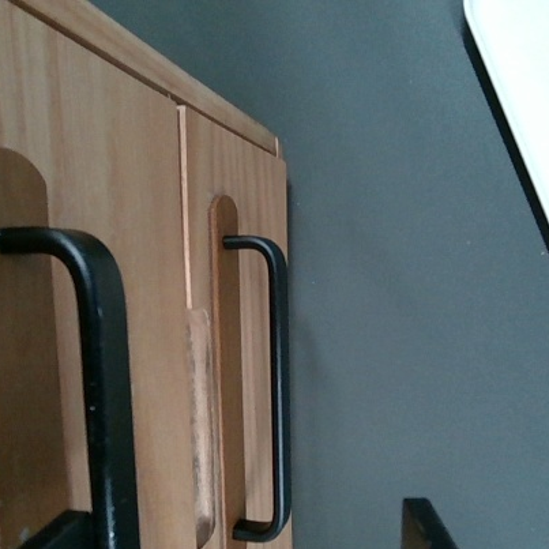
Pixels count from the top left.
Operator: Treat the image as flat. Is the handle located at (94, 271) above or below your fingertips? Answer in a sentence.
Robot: In the image, the handle located at (94, 271) is above the fingertips.
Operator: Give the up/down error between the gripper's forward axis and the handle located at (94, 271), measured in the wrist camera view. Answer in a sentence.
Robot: To bring the jaws onto the handle located at (94, 271) vertically in the wrist view, the gripper should travel 7.0 cm up.
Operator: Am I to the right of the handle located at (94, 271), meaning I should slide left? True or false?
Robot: true
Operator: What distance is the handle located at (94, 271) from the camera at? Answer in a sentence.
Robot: Looking through the camera, the handle located at (94, 271) is about 13.5 cm away.
